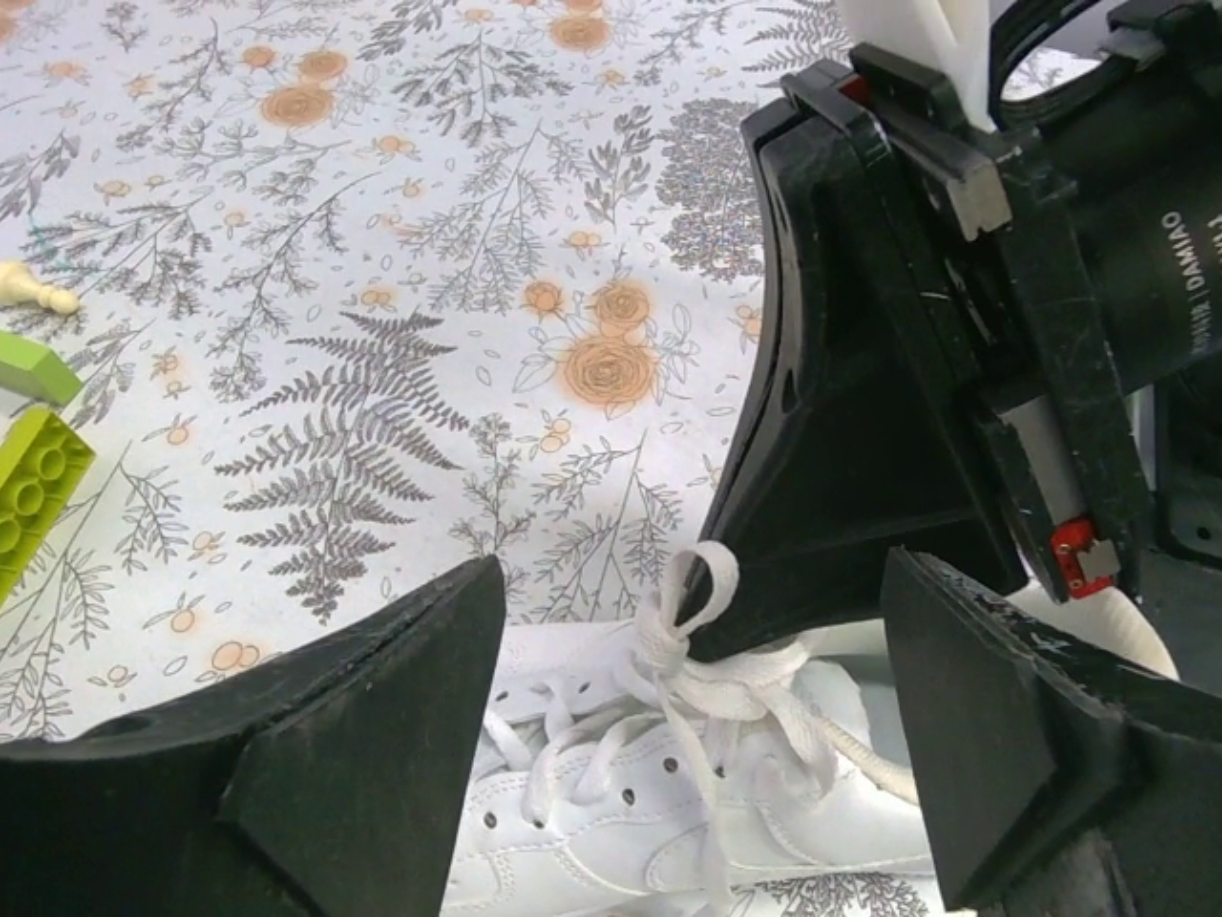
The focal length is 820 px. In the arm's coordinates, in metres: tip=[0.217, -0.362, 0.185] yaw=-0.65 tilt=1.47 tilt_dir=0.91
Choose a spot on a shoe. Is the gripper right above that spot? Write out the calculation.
Shoe: at (684, 778)
Going straight down, the gripper lands at: (662, 791)
Error right in the picture ≈ 0.003 m
Error up in the picture ≈ -0.018 m
Picture right, in the arm's axes = (cos(yaw), sin(yaw)) = (cos(-0.65), sin(-0.65)) = (0.796, -0.605)
Picture up, in the arm's axes = (-sin(yaw), cos(yaw)) = (0.605, 0.796)
Move = error right * picture right + error up * picture up = 0.003 * (0.796, -0.605) + (-0.018) * (0.605, 0.796) = (-0.009, -0.016) m
New position = tip + move = (0.217, -0.362) + (-0.009, -0.016) = (0.208, -0.378) m
Distance to move = sqrt((-0.009)^2 + (-0.016)^2) = 0.018 m
Lined up (within 0.02 m)? 0.018 < 0.02, so yes
